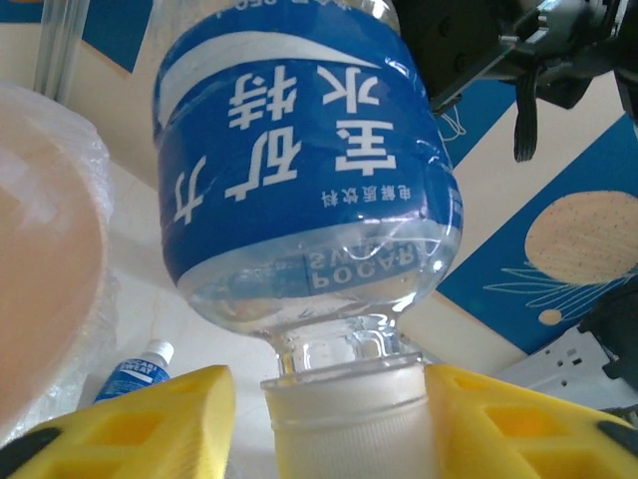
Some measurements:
For this image, determine the depth of the stiff white cap at <349, 424>. A rough figure will do.
=> 3 inches
For this image, determine the depth of point <528, 51>.
A) 3 inches
B) 6 inches
=> B
For this image, determine the depth of point <619, 229>.
A) 40 inches
B) 22 inches
=> B
For this image, determine the depth of point <599, 314>.
A) 21 inches
B) 30 inches
C) 14 inches
D) 10 inches
=> C
For this image, determine the depth of point <363, 207>.
A) 10 inches
B) 2 inches
C) 5 inches
D) 3 inches
=> D
For this image, determine the depth of point <393, 306>.
A) 3 inches
B) 6 inches
=> A
